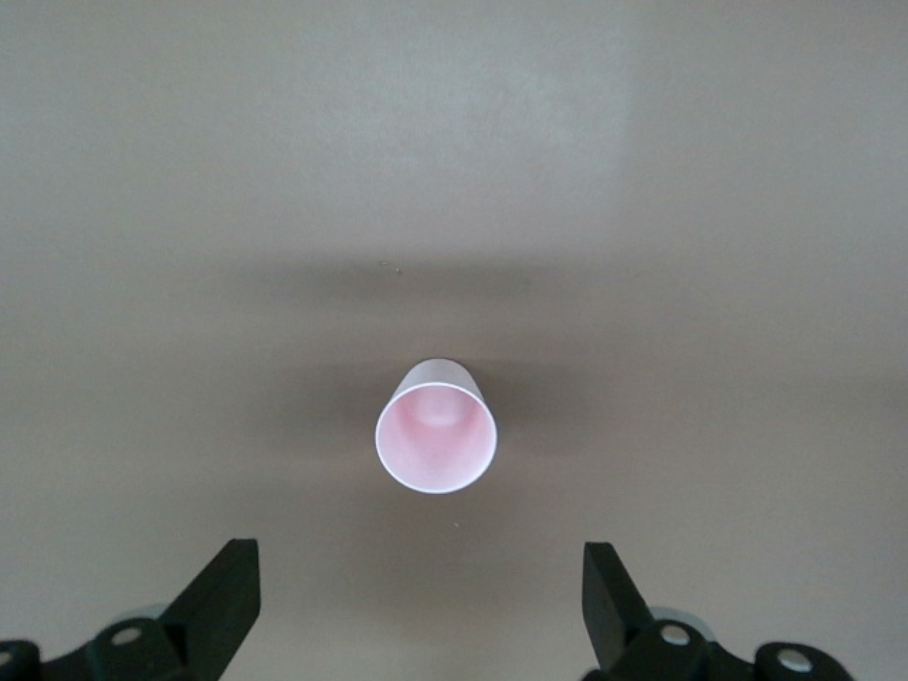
What's the spacing between the jaw tips and the pink cup?
Around 25.1 cm.
